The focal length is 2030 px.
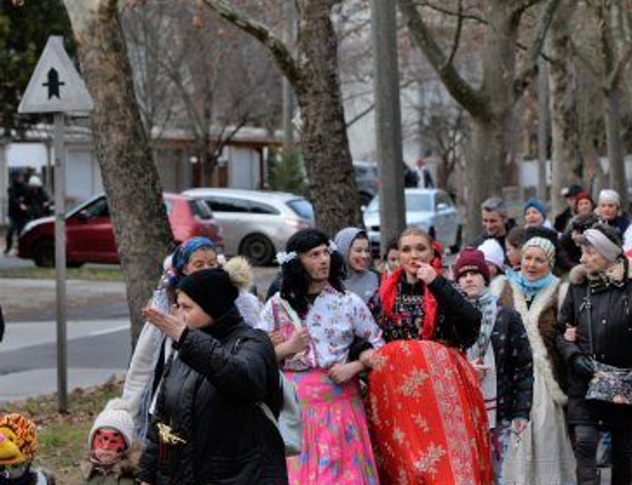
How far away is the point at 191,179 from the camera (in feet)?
239

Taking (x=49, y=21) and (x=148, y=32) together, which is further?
(x=148, y=32)

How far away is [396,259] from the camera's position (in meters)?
11.5

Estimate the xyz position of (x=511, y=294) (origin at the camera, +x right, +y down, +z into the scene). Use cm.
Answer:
(112, 30, 1163)

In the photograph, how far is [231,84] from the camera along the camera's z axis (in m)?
62.5

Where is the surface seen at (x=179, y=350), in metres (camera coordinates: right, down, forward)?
(-0.49, 0.39, 7.32)

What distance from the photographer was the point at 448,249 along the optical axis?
4548cm

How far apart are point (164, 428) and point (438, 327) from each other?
2.74 m

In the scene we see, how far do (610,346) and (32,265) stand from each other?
31720 mm

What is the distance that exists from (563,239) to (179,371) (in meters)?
7.60

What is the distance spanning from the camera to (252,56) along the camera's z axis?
203 feet

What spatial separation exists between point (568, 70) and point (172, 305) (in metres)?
25.7

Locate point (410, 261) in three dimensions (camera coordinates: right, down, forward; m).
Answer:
(0.46, 0.09, 9.92)

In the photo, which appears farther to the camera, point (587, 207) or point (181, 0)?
point (181, 0)

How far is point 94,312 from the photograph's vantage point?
30.7 m

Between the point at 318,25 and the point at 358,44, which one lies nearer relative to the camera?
the point at 318,25

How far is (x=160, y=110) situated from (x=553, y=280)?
4980cm

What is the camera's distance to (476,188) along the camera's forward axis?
69.2 feet

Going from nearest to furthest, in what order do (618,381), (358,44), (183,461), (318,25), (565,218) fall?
1. (183,461)
2. (618,381)
3. (318,25)
4. (565,218)
5. (358,44)

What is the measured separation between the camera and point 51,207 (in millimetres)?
48830

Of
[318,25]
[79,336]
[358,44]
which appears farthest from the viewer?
[358,44]

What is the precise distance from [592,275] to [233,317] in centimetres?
430

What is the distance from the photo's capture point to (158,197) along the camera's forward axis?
18.5m
